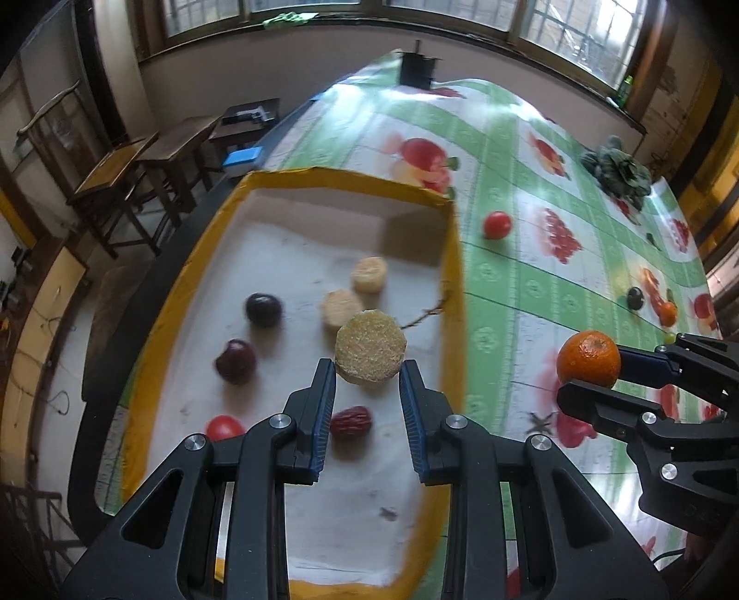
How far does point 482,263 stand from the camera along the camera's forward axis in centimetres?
25.3

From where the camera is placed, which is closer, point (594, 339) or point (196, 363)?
point (594, 339)

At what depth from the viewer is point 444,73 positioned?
876mm

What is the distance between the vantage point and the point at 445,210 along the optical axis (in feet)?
0.73

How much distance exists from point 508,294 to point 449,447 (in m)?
0.20

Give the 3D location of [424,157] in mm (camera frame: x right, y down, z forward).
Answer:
(65, -161, 285)

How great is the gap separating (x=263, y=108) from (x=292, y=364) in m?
1.19

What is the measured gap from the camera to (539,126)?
38.8 centimetres

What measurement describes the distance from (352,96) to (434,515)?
1.404ft

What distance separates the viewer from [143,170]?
918mm

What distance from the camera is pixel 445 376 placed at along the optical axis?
170 mm

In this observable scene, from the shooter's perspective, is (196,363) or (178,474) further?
(196,363)

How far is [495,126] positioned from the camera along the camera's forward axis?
337mm

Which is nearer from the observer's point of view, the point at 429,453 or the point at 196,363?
the point at 429,453

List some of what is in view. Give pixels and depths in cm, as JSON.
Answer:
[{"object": "tomato", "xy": [224, 426], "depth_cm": 14.4}, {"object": "yellow-rimmed white tray", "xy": [455, 277], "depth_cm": 19.1}, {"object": "round tan slice", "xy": [370, 346], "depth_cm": 12.0}, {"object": "dark pot", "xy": [417, 69], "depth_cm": 32.5}, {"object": "red date", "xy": [351, 420], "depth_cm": 16.2}]

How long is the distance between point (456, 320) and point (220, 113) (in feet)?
5.36

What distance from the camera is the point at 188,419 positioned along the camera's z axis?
0.16 metres

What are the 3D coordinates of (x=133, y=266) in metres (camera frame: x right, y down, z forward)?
(-1.158, -0.175, 1.060)
